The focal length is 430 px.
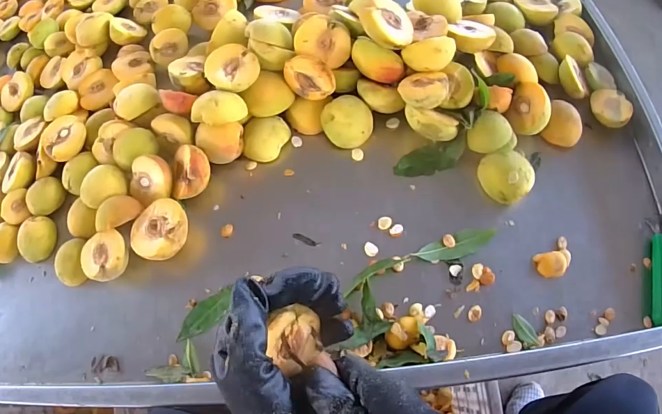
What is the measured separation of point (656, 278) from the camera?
39.8cm

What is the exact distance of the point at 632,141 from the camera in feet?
1.62

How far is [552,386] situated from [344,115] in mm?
685

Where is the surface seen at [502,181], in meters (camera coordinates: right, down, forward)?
(0.187, -0.035, 0.443)

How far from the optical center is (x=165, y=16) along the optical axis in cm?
56.7

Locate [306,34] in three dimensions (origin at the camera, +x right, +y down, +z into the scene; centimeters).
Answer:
(-2.3, -20.1, 46.8)

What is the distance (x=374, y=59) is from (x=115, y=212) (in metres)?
0.34

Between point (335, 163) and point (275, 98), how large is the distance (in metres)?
0.10

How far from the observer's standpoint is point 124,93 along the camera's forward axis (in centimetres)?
48.3

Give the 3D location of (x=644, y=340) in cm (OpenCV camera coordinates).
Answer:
(33.0, 11.3, 33.9)

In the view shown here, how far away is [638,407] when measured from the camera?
27.2 cm

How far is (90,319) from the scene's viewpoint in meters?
0.44

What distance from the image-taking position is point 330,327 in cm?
30.2

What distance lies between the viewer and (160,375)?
0.40 meters

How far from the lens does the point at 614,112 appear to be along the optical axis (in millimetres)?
469
